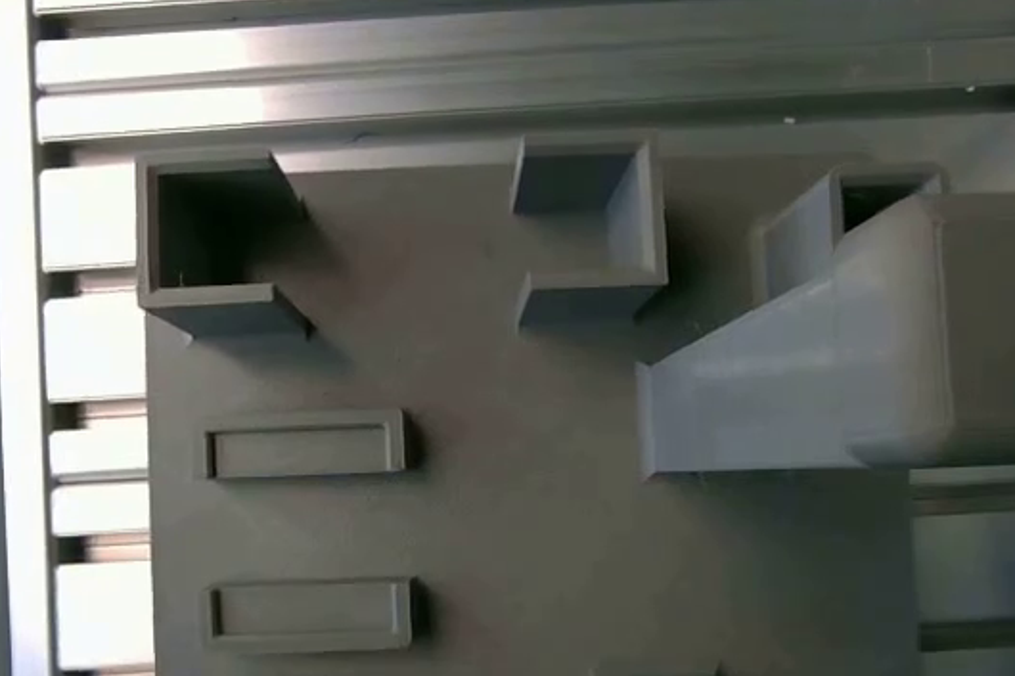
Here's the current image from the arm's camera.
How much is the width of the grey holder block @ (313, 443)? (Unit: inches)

0.7 inches

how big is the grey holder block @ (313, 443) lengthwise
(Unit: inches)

2.2 inches

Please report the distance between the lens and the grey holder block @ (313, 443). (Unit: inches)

8.2 inches

